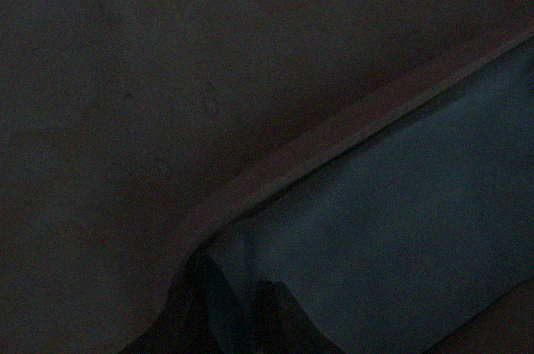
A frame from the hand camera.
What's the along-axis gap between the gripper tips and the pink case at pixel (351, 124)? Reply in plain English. 4.4 cm forward.
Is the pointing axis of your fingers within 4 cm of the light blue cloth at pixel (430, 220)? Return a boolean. false
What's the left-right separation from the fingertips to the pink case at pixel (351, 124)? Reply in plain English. 3.0 cm to the right to line up with the pink case at pixel (351, 124).
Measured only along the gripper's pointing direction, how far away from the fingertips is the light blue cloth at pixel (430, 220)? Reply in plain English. 4.0 cm from the fingertips.
